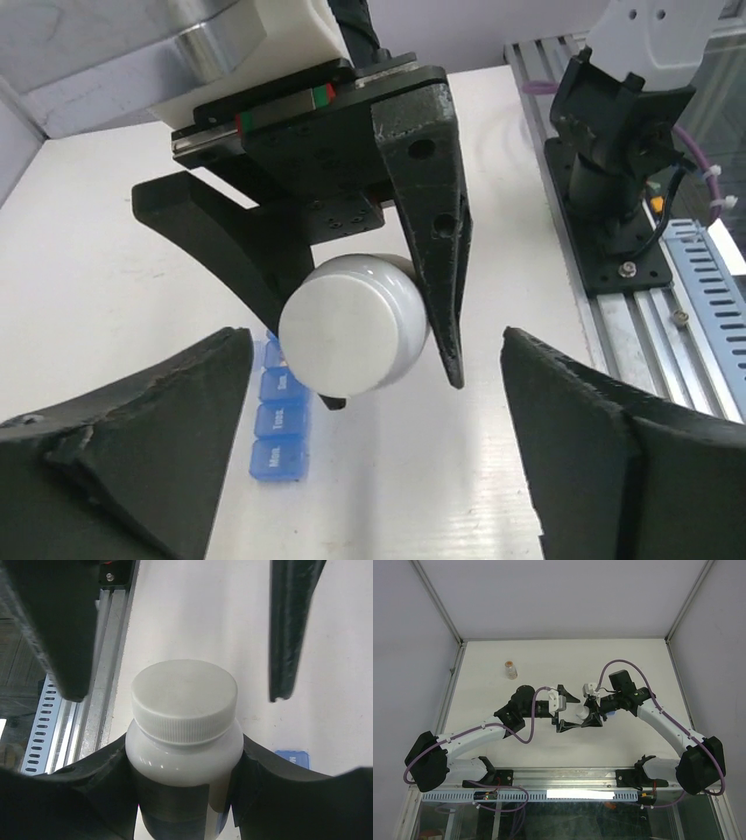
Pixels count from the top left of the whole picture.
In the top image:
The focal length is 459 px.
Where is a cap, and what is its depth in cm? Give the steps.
Location: (350, 332)
Opposite edges: (281, 347), (423, 301)
Span in pixels = sqrt((423 - 281)^2 + (347 - 301)^2) = 149 px
Real span: about 5.0 cm
Distance = focal length * real span / span in pixels = 459 * 5.0 / 149 = 15.4 cm
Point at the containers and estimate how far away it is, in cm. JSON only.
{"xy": [280, 420], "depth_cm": 35.0}
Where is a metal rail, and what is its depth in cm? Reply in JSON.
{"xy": [653, 291], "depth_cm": 38.0}
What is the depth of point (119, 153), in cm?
63.7
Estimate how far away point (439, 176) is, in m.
0.130
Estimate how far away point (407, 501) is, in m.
0.322
